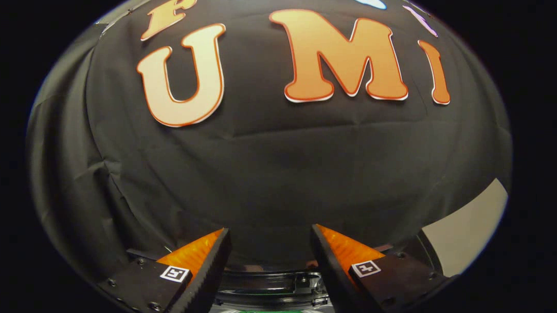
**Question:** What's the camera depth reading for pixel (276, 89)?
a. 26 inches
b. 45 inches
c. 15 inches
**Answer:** c

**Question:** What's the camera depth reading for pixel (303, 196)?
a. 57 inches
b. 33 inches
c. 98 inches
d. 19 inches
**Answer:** d

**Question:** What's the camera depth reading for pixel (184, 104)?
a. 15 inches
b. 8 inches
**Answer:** a

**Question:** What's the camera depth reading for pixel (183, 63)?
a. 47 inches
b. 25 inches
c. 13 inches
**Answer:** c

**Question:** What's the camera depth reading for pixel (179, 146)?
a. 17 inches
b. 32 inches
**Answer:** a

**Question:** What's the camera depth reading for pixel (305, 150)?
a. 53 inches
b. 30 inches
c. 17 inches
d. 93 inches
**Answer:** c

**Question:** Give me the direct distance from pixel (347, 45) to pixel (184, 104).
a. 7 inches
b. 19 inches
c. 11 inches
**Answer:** b

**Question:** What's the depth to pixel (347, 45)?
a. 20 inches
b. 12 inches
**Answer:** b

